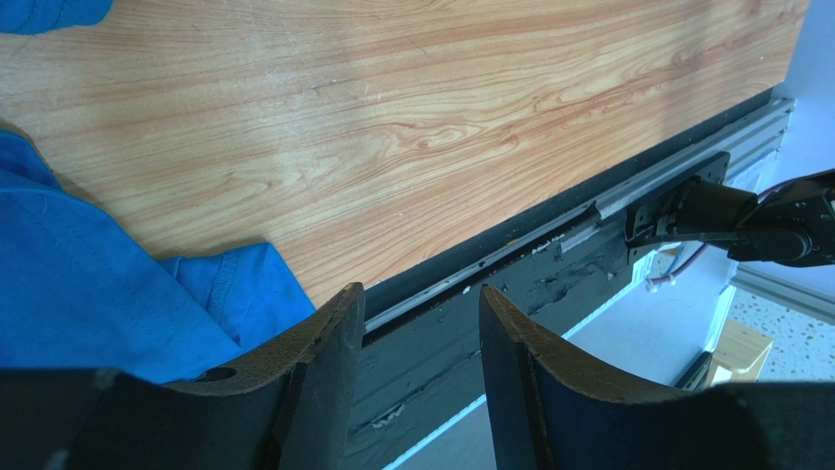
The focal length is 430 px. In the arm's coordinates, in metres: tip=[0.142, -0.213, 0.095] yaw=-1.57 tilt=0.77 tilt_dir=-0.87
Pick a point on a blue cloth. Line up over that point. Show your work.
Blue cloth: pixel (106, 309)
Going straight down, the gripper lands at: (317, 218)
Gap right in the image ≈ -0.092 m
Gap up in the image ≈ -0.010 m
Image right, in the arm's axes = (cos(yaw), sin(yaw)) = (cos(-1.57), sin(-1.57)) = (0.001, -1.000)
Image up, in the arm's axes = (-sin(yaw), cos(yaw)) = (1.000, 0.001)
Move = gap right × image right + gap up × image up = -0.092 × (0.001, -1.000) + (-0.010) × (1.000, 0.001) = (-0.010, 0.092) m
New position = tip + move = (0.142, -0.213) + (-0.010, 0.092) = (0.132, -0.121) m
Length of the move = √((-0.010)² + 0.092²) = 0.093 m
Lined up before the move (within 0.02 m)? 0.093 ≥ 0.02, so no
